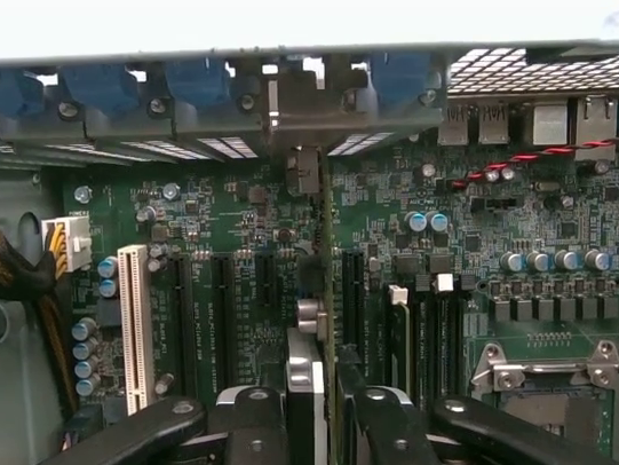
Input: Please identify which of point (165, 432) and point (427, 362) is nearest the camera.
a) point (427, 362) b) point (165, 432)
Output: b
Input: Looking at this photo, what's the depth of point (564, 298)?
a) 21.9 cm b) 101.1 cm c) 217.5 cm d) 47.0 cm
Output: a
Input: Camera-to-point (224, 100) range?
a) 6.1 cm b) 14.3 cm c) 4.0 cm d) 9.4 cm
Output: d
